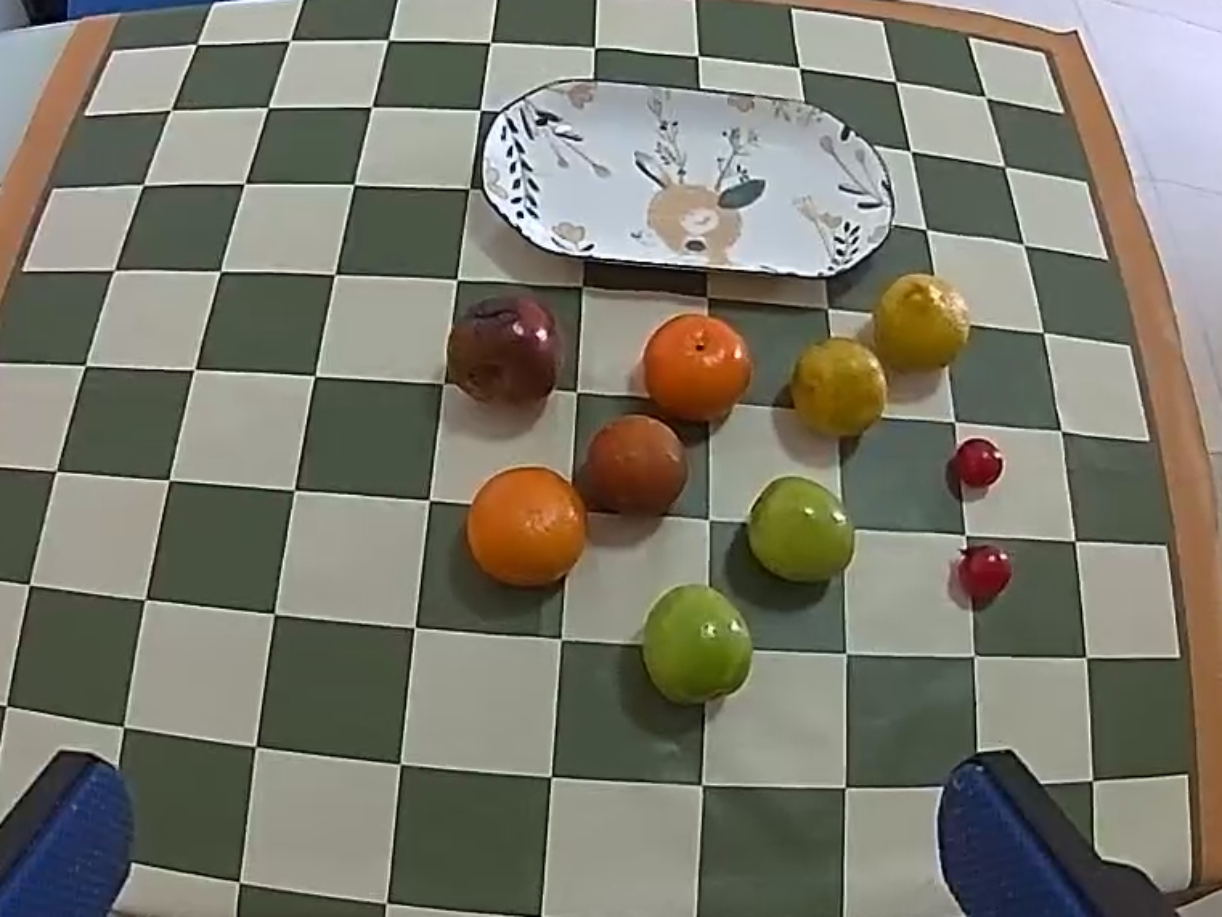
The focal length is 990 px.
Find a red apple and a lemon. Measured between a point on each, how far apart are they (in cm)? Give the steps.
Red apple: at (501, 354), depth ≈ 53.7 cm
Lemon: at (920, 325), depth ≈ 55.1 cm
Gap in the image plane ≈ 24.9 cm
Depth gap = 55.1 − 53.7 = 1.4 cm
Total distance = √(gap in the image plane² + depth gap²) = √(24.9² + 1.4²) = 24.9 cm
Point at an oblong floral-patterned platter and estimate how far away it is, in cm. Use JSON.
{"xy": [617, 172], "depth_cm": 64.8}
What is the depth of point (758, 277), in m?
0.62
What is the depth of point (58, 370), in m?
0.60
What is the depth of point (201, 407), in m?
0.59
